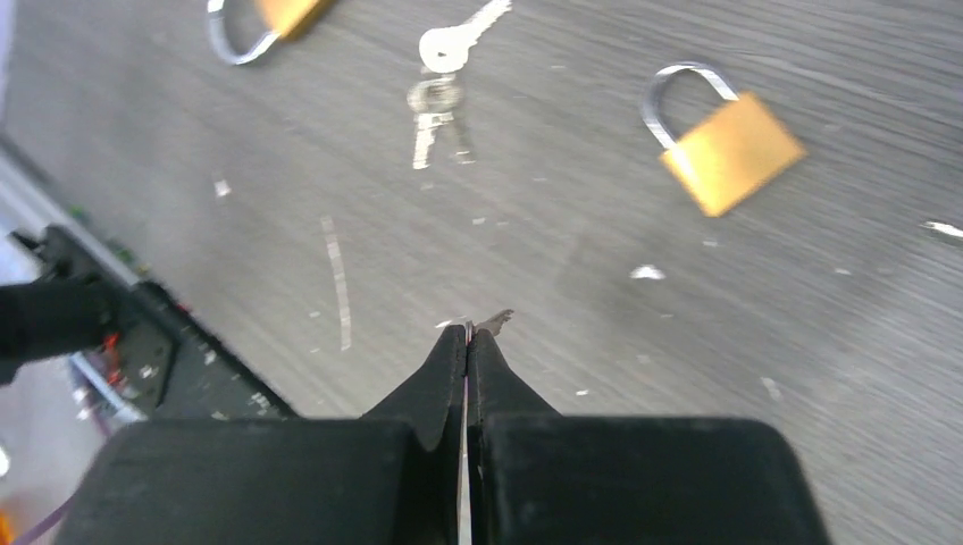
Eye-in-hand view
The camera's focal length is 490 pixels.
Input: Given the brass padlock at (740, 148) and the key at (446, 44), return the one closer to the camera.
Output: The brass padlock.
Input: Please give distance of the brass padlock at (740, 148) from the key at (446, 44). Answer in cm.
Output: 14.2 centimetres.
